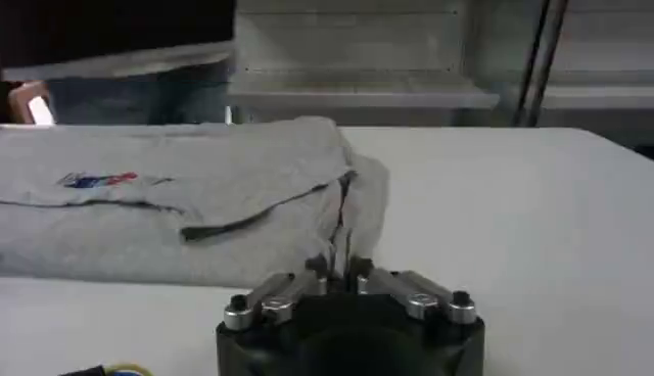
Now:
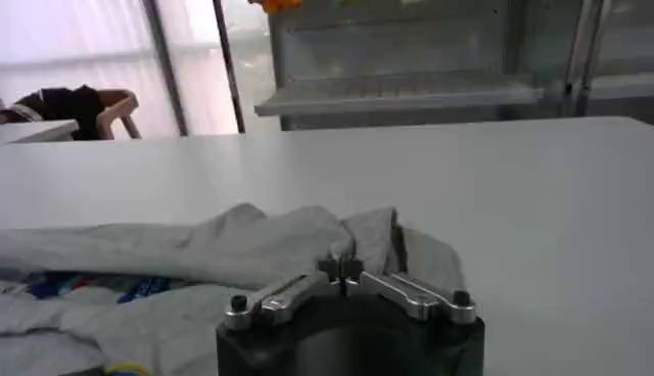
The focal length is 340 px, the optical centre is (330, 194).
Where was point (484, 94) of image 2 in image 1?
[444, 96]
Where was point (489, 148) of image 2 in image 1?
[454, 157]
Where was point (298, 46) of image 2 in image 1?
[254, 32]
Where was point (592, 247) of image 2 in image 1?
[576, 287]
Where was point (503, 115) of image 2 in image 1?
[459, 119]
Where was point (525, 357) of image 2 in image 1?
out of view
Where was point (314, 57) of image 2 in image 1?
[270, 45]
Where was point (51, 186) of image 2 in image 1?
out of view
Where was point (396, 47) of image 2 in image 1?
[357, 41]
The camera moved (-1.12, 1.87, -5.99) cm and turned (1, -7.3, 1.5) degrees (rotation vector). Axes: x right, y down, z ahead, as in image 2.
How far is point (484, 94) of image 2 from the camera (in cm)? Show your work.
Match in image 1: (444, 96)
Lens distortion: small
Without the rotation = (444, 96) rotated by (-1, 7.3, -1.5) degrees = (491, 94)
Disparity in x = 491 - 484 = 7 px, too small to triangulate
Estimated depth ≈ 102.7 cm
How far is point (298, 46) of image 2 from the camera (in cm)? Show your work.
Match in image 1: (254, 32)
Lens distortion: small
Without the rotation = (254, 32) rotated by (-1, 7.3, -1.5) degrees = (295, 44)
Disparity in x = 295 - 298 = -3 px, too small to triangulate
Estimated depth ≈ 139.2 cm
